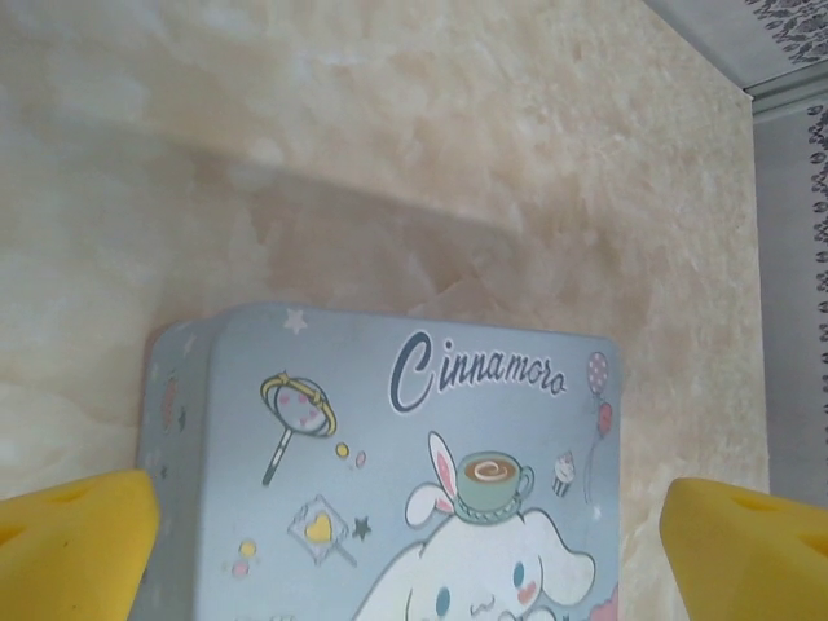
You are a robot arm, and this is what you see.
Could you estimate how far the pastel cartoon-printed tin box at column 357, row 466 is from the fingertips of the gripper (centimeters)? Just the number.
4.0
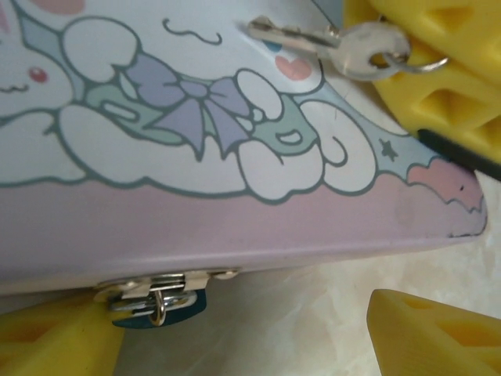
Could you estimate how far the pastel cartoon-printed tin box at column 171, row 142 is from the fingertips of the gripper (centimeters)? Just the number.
6.5
